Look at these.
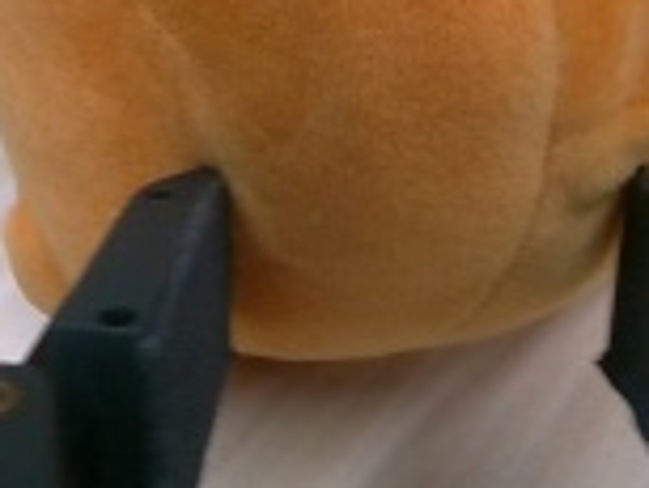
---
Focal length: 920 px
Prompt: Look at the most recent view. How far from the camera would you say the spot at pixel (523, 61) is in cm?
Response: 9.4

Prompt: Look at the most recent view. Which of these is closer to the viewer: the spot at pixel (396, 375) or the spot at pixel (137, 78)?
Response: spot at pixel (137, 78)

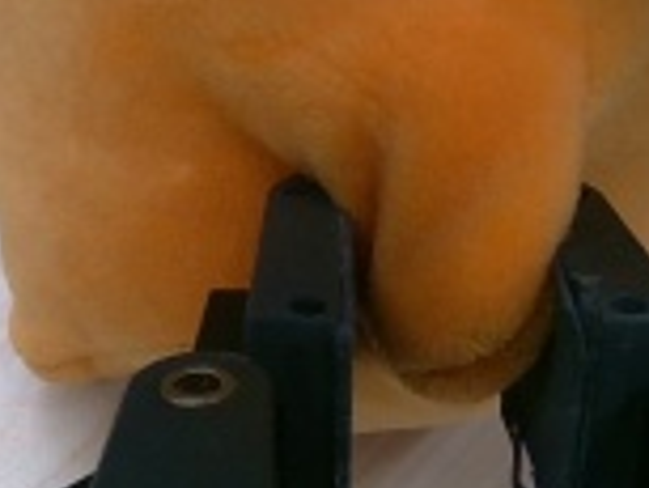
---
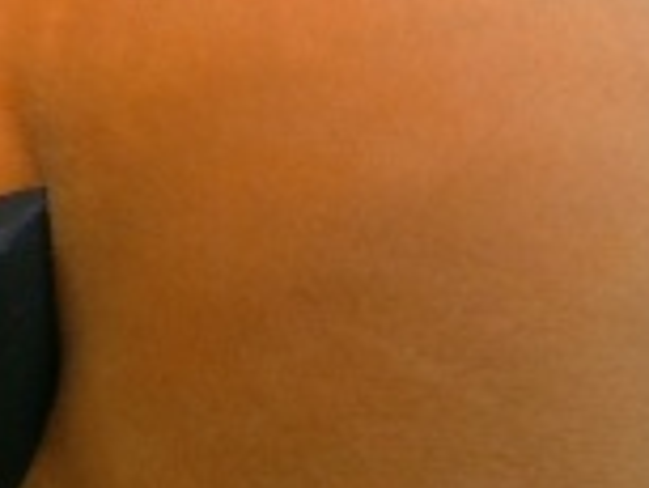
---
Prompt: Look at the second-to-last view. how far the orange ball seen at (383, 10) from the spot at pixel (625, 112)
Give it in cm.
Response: 4.0

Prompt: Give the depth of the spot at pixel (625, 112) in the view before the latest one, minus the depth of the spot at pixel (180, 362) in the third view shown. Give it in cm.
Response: 2.2

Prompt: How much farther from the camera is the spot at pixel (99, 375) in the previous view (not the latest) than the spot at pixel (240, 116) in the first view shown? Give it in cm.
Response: 6.9

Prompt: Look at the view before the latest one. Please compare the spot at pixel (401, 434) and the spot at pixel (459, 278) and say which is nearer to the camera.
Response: spot at pixel (459, 278)

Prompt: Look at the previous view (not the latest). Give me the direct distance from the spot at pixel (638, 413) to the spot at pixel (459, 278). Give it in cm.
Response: 1.9

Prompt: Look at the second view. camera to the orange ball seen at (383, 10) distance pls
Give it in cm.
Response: 9.1

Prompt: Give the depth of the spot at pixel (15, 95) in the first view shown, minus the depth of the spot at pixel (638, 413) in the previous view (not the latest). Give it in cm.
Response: 2.5

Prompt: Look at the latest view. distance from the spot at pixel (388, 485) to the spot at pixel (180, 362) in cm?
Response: 2.4

